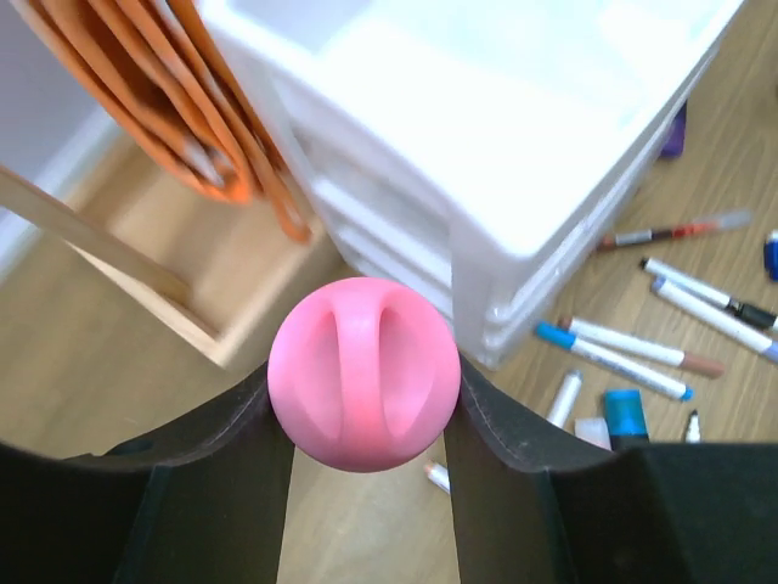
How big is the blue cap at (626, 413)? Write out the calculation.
Actual span ≈ 3.3 cm
Edge pixels: (626, 389), (626, 434)
Span in pixels = 434 − 389 = 45 px
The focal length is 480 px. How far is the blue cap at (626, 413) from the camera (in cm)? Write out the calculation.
Depth = focal length × actual span ÷ span in pixels = 480 × 3.3 ÷ 45 = 35.2 cm
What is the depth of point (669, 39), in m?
0.226
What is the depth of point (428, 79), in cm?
23.9
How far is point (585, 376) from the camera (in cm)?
37.9
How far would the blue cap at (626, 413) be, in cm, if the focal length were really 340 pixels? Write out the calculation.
Depth = focal length × actual span ÷ span in pixels = 340 × 3.3 ÷ 45 = 24.9 cm
